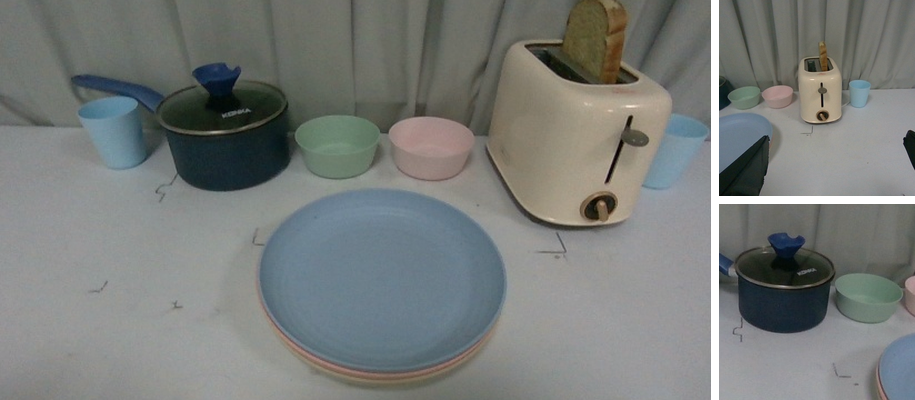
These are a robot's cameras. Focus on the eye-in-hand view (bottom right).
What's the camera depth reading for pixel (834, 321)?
About 62.7 centimetres.
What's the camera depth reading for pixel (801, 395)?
About 45.5 centimetres.
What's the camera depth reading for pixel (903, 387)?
About 47.2 centimetres.
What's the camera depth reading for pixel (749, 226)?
About 62.4 centimetres.
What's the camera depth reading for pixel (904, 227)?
About 68.0 centimetres.
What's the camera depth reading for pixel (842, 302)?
About 63.8 centimetres.
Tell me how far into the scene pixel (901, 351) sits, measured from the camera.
About 50.8 centimetres.
